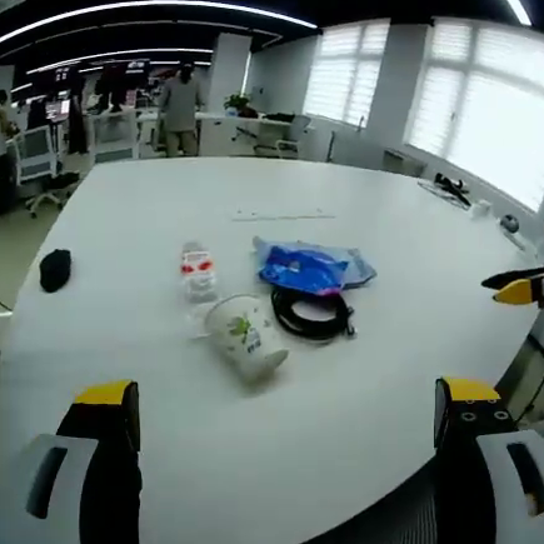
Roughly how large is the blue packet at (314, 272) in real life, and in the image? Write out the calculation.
Real size ~ 12.6 cm
Opposite edges: (266, 260), (343, 280)
Apparent size = sqrt((343 - 266)**2 + (280 - 260)**2) = 80 px
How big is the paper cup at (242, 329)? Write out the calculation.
Real size ~ 9.7 cm
Opposite edges: (226, 298), (266, 377)
Apparent size = sqrt((266 - 226)**2 + (377 - 298)**2) = 89 px
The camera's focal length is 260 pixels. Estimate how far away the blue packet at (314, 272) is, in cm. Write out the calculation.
Depth = focal length * real size / apparent size = 260 * 12.6 / 80 = 41.0 cm
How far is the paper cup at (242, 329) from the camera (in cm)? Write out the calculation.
Depth = focal length * real size / apparent size = 260 * 9.7 / 89 = 28.3 cm
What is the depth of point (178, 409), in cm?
23.2
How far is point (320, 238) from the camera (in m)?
0.589
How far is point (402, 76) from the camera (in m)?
2.380
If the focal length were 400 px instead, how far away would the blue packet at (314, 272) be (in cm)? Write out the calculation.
Depth = focal length * real size / apparent size = 400 * 12.6 / 80 = 63.0 cm
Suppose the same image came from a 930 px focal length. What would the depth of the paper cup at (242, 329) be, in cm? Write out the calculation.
Depth = focal length * real size / apparent size = 930 * 9.7 / 89 = 101.4 cm
